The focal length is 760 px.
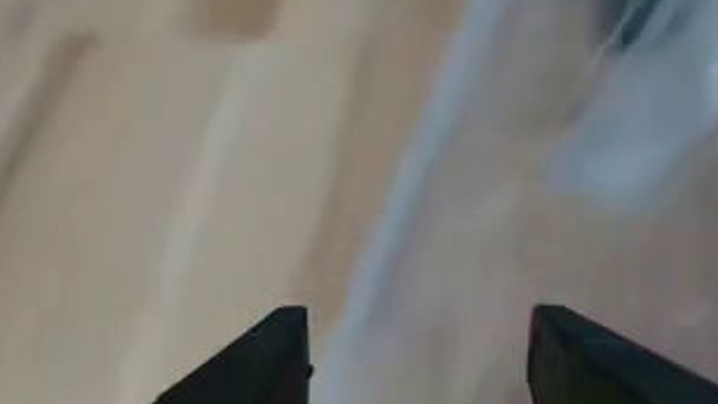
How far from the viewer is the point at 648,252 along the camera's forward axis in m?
0.245

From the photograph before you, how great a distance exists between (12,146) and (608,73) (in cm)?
22.4

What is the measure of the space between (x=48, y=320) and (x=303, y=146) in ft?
0.344

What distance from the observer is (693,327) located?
231mm

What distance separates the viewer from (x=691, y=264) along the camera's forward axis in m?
0.242

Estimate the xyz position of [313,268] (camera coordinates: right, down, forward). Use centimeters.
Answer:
(-1.5, 2.2, 24.8)

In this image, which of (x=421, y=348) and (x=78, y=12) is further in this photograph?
(x=78, y=12)

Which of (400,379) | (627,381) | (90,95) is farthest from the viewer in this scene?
(90,95)

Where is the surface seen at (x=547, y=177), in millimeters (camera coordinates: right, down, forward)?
(64, -8, 261)

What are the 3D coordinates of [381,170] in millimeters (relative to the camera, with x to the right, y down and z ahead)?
(7, -11, 266)

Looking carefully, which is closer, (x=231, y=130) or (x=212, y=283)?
(x=212, y=283)

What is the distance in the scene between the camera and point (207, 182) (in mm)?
268

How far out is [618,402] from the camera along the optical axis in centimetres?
7.5

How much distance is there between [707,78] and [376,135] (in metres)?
0.122

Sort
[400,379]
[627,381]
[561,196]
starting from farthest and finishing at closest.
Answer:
1. [561,196]
2. [400,379]
3. [627,381]

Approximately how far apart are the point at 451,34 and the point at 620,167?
8.3 cm

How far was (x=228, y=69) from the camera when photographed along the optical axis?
294 millimetres

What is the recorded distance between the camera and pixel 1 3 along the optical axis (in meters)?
0.321

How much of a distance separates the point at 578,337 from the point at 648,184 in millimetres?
183

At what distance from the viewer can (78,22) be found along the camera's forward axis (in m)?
0.312

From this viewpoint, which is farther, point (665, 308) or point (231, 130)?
point (231, 130)

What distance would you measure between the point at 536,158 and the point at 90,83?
173 millimetres

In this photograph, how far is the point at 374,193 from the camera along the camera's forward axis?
0.856 feet
